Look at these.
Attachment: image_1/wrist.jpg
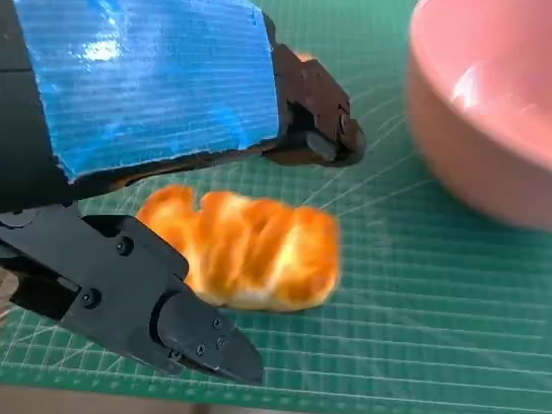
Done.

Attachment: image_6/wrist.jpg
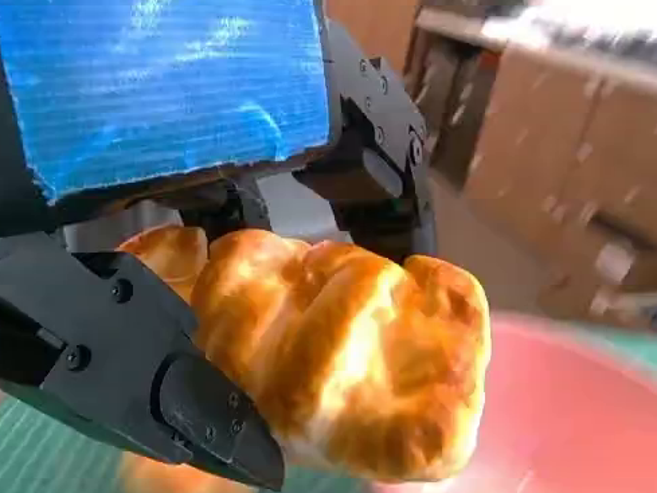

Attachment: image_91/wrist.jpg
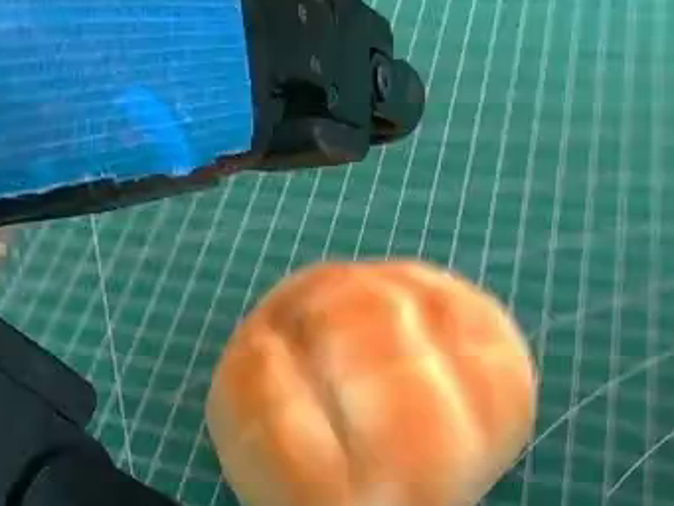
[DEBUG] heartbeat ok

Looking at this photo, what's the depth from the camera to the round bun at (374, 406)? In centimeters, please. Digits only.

16.6

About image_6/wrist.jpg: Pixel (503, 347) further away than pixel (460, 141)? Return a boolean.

false

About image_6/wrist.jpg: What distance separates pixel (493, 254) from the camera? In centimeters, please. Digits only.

228.4

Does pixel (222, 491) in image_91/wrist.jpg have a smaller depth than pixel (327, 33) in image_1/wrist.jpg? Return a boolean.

true

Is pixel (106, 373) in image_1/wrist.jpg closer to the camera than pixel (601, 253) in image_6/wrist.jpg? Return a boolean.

true

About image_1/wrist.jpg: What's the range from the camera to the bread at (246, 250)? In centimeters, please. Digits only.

20.2

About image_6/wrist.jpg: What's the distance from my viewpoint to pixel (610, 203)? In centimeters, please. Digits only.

192.4

